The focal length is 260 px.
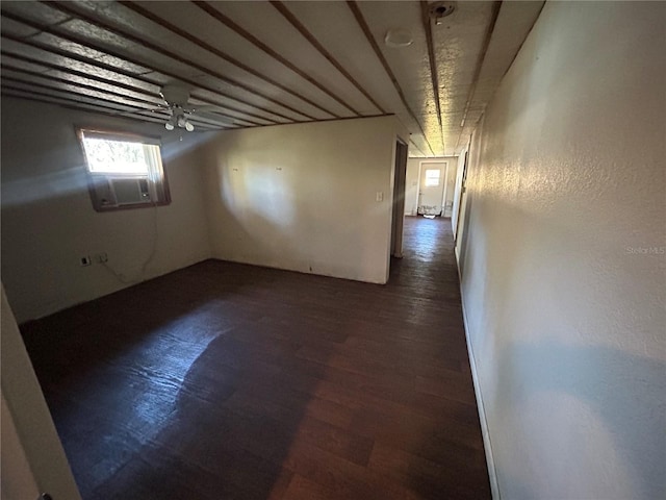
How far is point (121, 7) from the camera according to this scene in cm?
116

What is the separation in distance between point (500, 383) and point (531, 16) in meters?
1.78

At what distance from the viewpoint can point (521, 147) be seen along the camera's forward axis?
132cm

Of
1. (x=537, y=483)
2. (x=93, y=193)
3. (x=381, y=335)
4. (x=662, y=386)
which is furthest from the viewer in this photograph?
(x=93, y=193)

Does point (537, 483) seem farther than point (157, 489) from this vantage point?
No

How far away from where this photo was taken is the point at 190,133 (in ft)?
13.6

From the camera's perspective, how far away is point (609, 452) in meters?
0.53

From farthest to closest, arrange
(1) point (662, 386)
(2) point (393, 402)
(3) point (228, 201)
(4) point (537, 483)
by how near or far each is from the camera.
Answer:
(3) point (228, 201)
(2) point (393, 402)
(4) point (537, 483)
(1) point (662, 386)

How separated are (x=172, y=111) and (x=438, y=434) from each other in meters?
3.13

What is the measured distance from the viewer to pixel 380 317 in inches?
108

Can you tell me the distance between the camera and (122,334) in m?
2.46

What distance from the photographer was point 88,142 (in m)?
2.99

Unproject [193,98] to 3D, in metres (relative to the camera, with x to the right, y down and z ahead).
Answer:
(-1.31, -1.41, 2.44)

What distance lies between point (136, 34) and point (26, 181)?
2.35 meters

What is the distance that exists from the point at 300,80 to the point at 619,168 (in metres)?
2.05

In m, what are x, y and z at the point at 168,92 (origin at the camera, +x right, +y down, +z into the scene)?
(-1.32, -1.26, 2.10)

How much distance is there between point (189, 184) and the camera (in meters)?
4.32

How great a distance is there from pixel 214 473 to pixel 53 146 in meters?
3.48

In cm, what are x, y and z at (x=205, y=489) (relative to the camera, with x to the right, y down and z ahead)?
(-60, 113, 123)

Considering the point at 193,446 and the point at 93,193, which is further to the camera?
the point at 93,193

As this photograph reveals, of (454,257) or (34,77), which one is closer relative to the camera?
(34,77)

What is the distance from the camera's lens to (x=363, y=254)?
12.0ft

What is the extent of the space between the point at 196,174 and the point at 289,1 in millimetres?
3900
